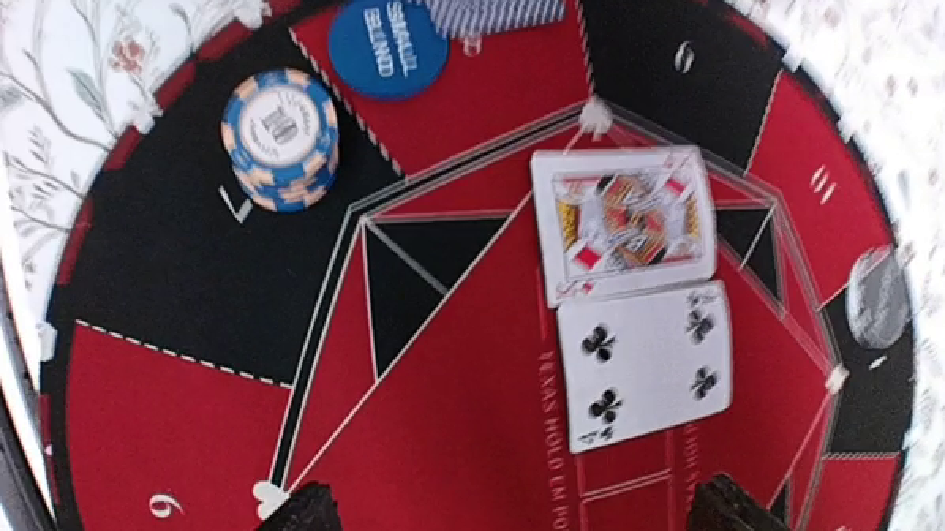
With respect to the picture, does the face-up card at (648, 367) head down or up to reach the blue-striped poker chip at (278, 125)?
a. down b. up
b. up
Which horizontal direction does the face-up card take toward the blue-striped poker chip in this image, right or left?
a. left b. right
a. left
